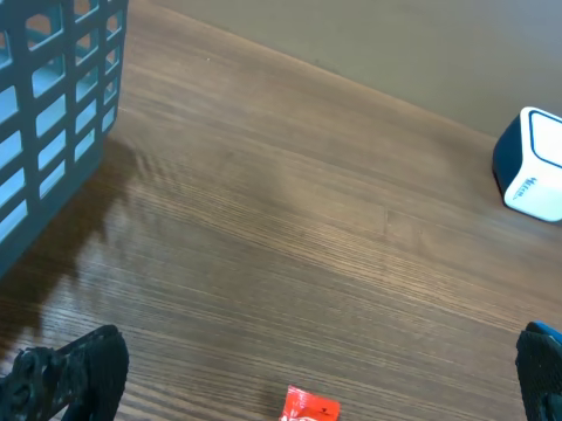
To slide the basket at [29, 117] toward the centre of the photo, which side of it should you push on, left or right?
Left.
To keep clear of the scanner, which way should the gripper head, left or right, from the camera's view?
Left.
